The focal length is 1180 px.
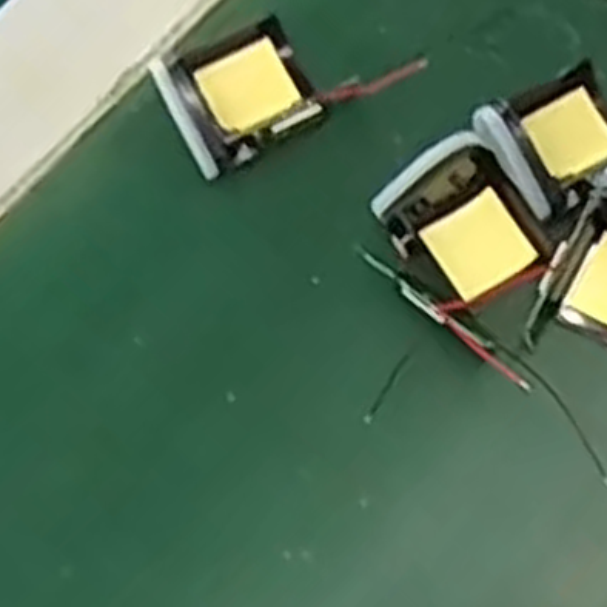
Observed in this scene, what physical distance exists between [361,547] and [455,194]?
10.2 centimetres

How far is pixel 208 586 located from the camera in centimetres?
31.2

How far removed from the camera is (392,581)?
307 mm

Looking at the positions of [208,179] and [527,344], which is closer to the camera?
[527,344]

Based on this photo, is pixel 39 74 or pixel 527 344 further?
pixel 39 74

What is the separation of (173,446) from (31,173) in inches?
3.75

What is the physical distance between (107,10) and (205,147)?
62 mm

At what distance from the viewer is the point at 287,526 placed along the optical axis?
0.315 m

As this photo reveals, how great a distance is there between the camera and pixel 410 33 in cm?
36.6

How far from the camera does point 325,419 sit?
1.065ft

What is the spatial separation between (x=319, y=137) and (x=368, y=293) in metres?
0.052

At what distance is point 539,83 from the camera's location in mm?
352

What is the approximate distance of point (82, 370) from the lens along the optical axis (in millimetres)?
337

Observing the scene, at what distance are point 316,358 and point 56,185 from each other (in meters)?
0.094

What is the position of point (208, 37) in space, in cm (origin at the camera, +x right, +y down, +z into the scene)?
(-2.7, -7.9, 37.1)

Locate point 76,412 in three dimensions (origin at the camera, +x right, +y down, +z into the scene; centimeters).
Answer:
(-6.1, 3.0, 33.3)

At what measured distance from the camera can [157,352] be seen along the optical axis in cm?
33.7

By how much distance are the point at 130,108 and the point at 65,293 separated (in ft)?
0.198

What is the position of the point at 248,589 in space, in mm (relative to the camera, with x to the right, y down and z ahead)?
(-15, 75, 310)

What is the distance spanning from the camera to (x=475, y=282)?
1.084ft
